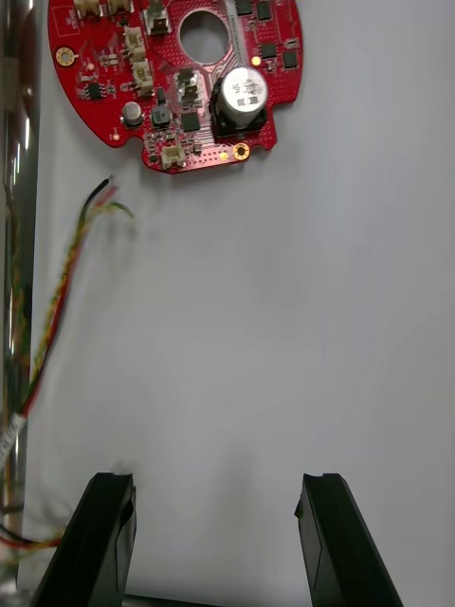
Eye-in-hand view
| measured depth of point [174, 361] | 0.16 m |
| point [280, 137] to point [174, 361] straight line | 0.10 m |
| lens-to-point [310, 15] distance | 0.14 m |
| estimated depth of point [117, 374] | 0.16 m |
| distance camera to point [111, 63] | 0.13 m |
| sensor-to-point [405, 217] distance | 0.15 m |
